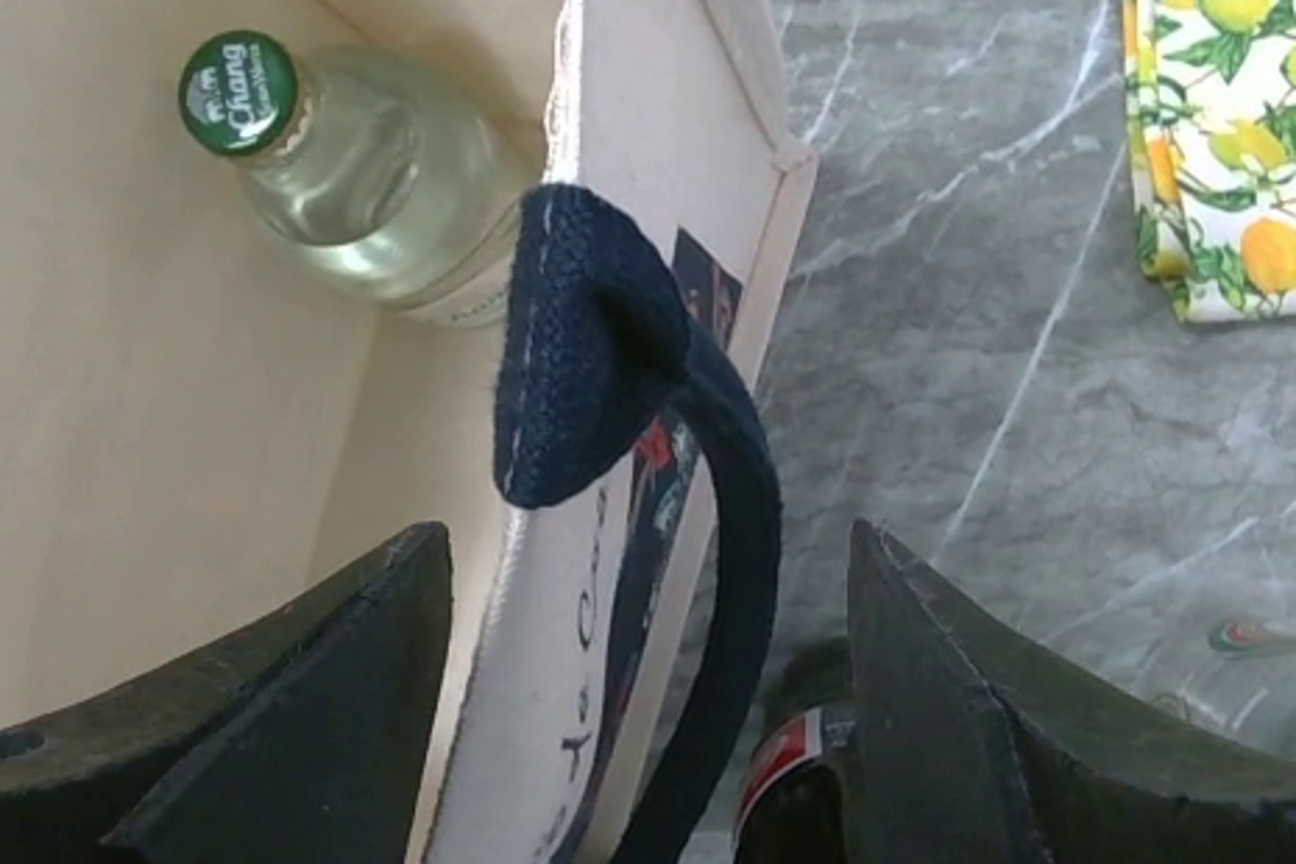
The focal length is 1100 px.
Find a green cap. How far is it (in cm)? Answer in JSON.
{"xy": [235, 90], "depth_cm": 22.7}
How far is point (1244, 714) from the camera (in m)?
0.257
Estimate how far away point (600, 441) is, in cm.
12.3
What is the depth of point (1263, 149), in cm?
34.3
